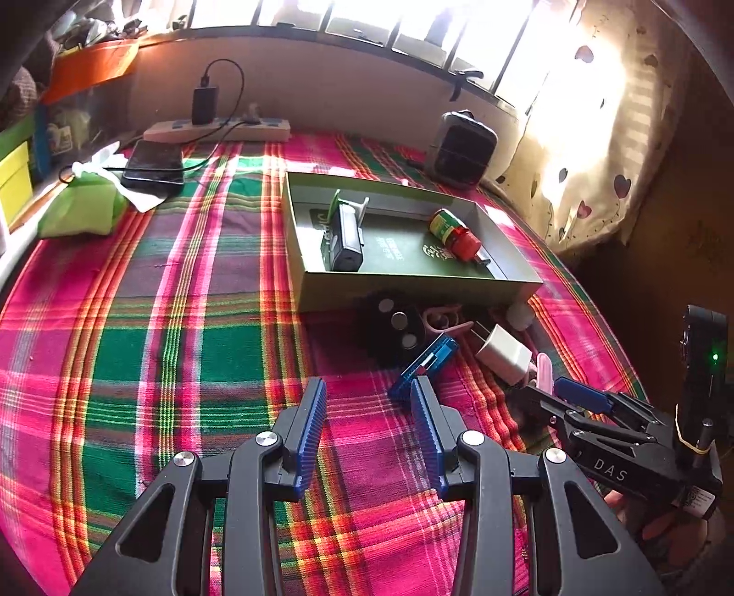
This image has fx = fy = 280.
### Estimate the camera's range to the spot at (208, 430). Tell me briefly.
In this image, the depth of the spot at (208, 430) is roughly 4.7 inches.

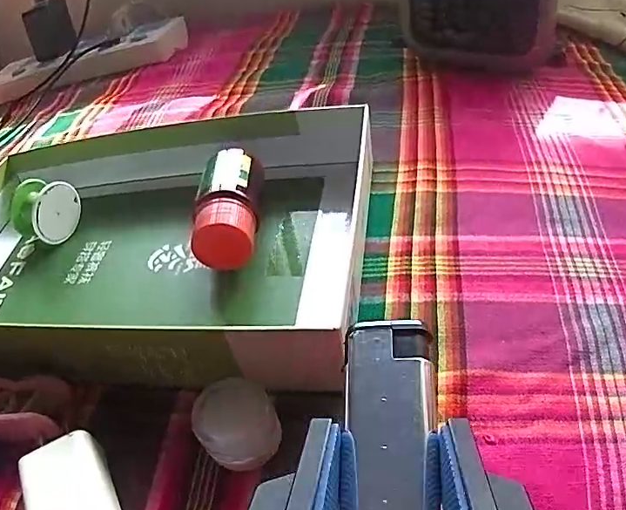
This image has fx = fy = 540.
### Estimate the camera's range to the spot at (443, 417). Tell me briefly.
In this image, the depth of the spot at (443, 417) is roughly 6.8 inches.

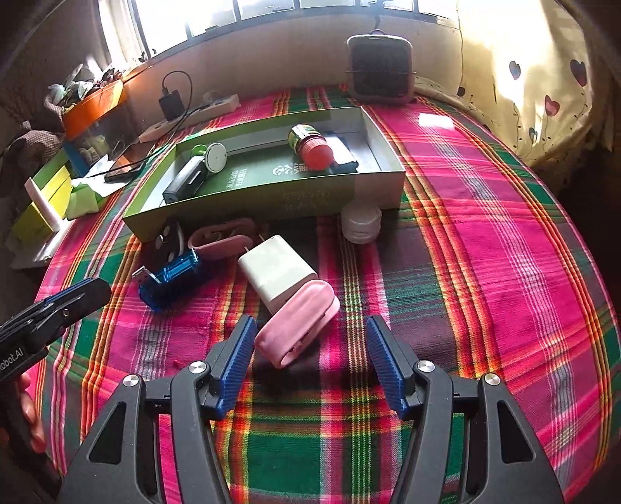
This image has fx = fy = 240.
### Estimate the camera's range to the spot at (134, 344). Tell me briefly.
In this image, the depth of the spot at (134, 344) is roughly 5.3 inches.

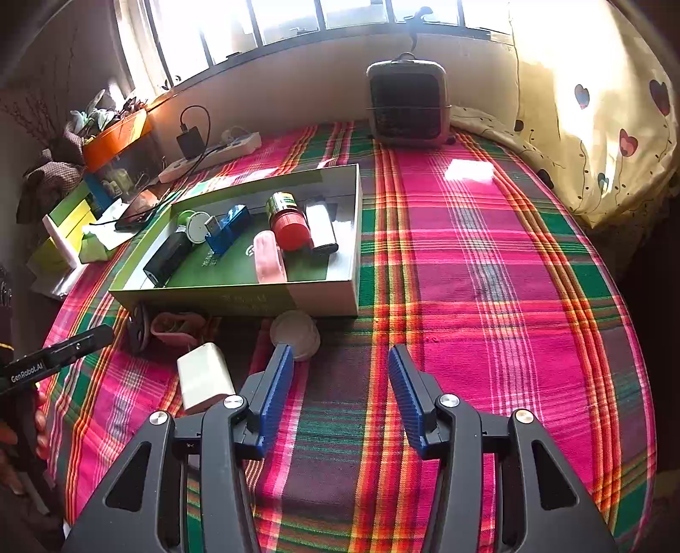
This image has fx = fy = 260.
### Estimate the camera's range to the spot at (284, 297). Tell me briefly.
In this image, the depth of the spot at (284, 297) is roughly 6.3 inches.

